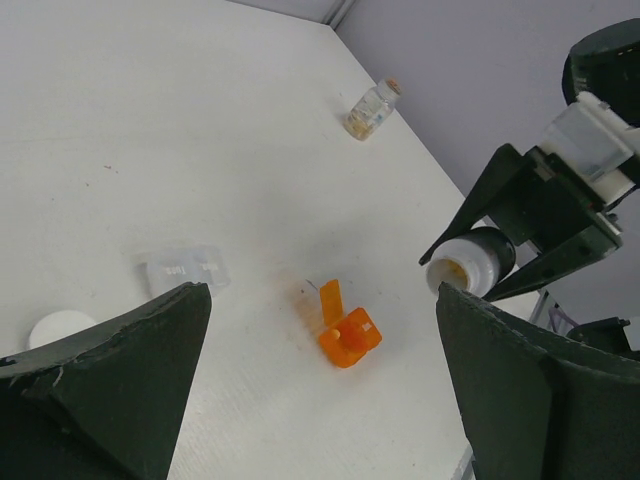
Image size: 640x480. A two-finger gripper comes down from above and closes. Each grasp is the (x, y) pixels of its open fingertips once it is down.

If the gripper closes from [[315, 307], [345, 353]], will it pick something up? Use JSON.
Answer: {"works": false, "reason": "too_narrow"}

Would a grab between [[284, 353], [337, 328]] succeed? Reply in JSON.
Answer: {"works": false, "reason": "finger_hits_object"}

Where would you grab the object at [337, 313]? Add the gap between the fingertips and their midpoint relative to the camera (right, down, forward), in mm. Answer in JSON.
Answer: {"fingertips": [[303, 291], [357, 369]], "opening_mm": 89, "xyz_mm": [10, 82, 375]}

